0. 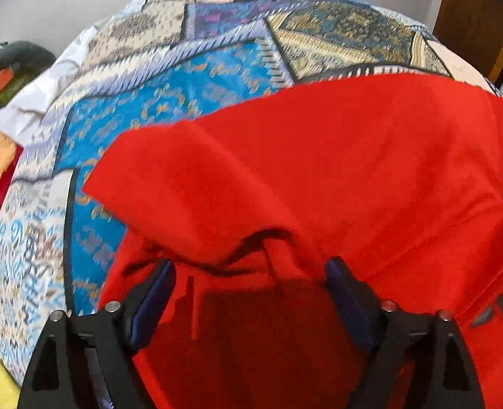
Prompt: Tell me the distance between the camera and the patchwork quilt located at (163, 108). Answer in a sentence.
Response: Seen from the camera, the patchwork quilt located at (163, 108) lies at a depth of 0.211 metres.

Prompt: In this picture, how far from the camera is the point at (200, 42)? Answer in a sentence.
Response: The estimated depth of the point at (200, 42) from the camera is 0.212 metres.

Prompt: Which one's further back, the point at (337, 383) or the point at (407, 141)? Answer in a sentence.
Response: When the point at (337, 383) and the point at (407, 141) are compared by camera distance, the farther is the point at (407, 141).

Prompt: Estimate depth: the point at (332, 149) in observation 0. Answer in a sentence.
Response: The camera sees the point at (332, 149) in observation 0 at a depth of 0.127 metres.

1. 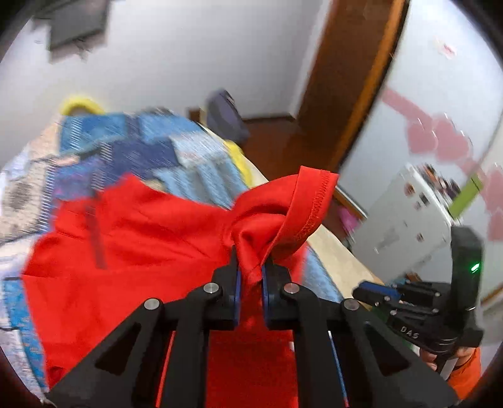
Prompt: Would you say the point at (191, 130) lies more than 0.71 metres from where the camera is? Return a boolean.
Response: false

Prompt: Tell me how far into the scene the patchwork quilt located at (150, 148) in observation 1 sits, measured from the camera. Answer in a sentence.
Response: The patchwork quilt located at (150, 148) in observation 1 appears at a camera distance of 0.440 metres.

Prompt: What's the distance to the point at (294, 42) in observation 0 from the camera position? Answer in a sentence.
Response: From where the picture was taken, the point at (294, 42) in observation 0 is about 0.193 metres away.

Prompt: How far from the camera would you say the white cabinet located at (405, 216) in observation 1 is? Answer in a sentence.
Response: Along the camera's viewing axis, the white cabinet located at (405, 216) in observation 1 is 0.644 metres out.

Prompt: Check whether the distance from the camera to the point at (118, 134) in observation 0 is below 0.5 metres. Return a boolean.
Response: true

